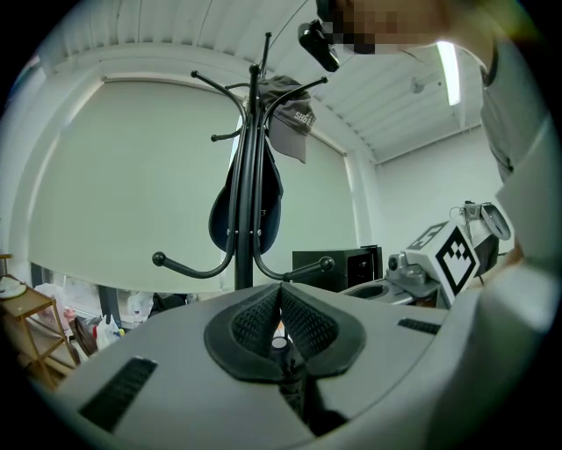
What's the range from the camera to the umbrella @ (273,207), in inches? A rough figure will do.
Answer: The camera is 11 inches from the umbrella @ (273,207).
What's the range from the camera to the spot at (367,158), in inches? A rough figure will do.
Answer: The camera is 90 inches from the spot at (367,158).
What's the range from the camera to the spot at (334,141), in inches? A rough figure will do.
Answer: The camera is 72 inches from the spot at (334,141).
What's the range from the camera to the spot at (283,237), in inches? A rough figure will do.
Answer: The camera is 44 inches from the spot at (283,237).
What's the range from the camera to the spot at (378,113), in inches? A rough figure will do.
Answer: The camera is 57 inches from the spot at (378,113).
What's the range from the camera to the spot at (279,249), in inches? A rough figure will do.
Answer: The camera is 42 inches from the spot at (279,249).
